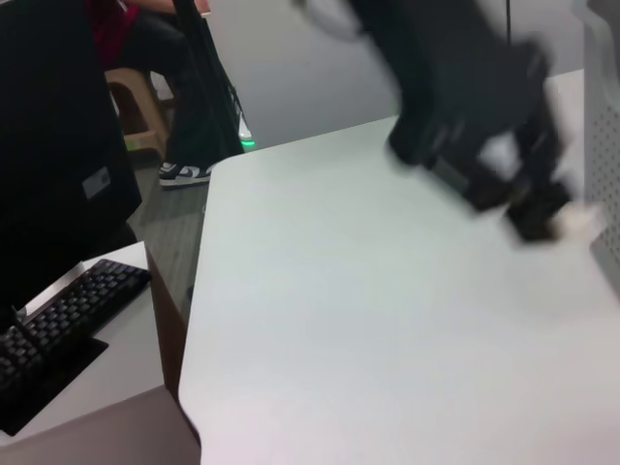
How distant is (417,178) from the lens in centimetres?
61.6

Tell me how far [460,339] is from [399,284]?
7.9cm

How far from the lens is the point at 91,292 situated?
88.9 centimetres

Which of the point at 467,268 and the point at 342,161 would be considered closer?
the point at 467,268

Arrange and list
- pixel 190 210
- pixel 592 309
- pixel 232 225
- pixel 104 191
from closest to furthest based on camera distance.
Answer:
pixel 592 309, pixel 232 225, pixel 104 191, pixel 190 210

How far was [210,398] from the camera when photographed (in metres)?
0.445

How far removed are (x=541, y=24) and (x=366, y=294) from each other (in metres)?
0.523

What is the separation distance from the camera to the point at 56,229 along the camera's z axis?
0.787 m

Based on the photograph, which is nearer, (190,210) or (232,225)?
(232,225)

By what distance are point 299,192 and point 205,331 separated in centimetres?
20.9

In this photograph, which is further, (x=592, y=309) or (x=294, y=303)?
(x=294, y=303)

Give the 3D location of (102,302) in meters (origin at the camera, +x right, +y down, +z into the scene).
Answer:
(-0.311, 0.097, 0.861)

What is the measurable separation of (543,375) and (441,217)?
0.197 m

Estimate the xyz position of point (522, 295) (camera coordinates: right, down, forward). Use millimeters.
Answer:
(159, 46, 454)

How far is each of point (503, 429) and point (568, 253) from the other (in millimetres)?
176

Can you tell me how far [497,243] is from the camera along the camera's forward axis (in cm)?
50.8

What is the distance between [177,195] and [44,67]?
1.542 meters

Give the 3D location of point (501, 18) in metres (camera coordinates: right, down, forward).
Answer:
(0.248, -0.290, 0.791)

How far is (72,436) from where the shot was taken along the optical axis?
752 mm

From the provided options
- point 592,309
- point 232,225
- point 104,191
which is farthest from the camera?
point 104,191

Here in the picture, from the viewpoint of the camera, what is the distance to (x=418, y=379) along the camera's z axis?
41.5cm

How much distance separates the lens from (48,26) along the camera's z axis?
0.685 meters

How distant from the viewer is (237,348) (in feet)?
1.571
